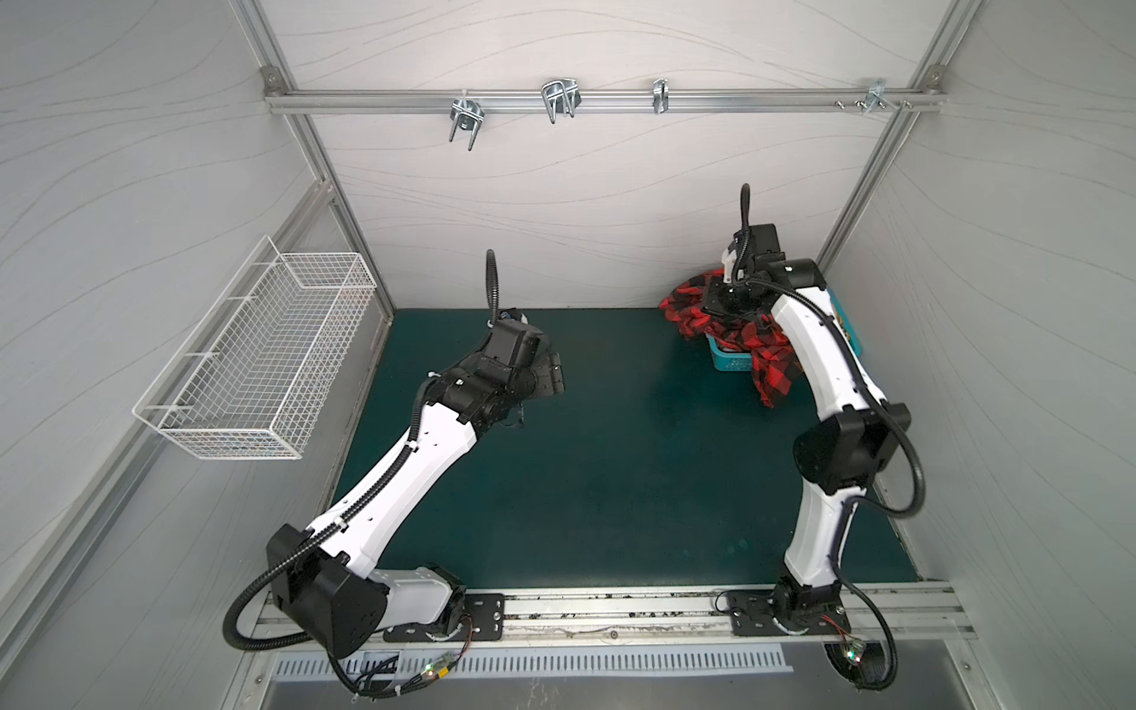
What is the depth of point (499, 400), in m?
0.53
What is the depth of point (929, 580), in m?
0.84
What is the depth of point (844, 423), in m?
0.50
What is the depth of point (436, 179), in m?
0.96
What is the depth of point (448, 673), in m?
0.69
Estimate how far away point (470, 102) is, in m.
0.80
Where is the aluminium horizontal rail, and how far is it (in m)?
(278, 99), 0.788 m
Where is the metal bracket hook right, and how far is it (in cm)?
(878, 94), 78.7 cm
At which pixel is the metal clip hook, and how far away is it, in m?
(661, 101), 0.806 m
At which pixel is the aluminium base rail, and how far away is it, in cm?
(537, 620), 76.1 cm
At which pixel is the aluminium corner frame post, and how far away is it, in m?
(274, 77), 0.785 m
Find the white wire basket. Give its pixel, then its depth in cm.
(236, 380), 67.4 cm
